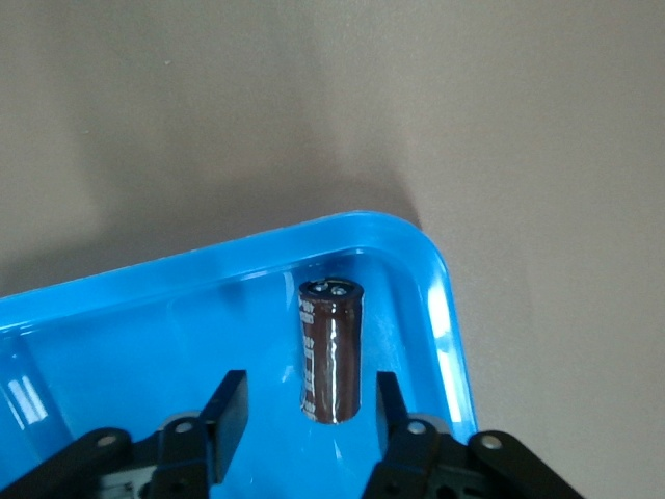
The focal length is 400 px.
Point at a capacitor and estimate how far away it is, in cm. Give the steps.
Location: (330, 348)
Opposite edges: (331, 278), (331, 424)
Span in the image = 424 - 278 = 146 px
True span: about 6.6 cm
Distance = focal length * true span / span in the image = 400 * 6.6 / 146 = 18.1 cm
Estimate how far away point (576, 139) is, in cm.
17.7
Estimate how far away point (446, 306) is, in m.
0.163
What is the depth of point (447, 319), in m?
0.164
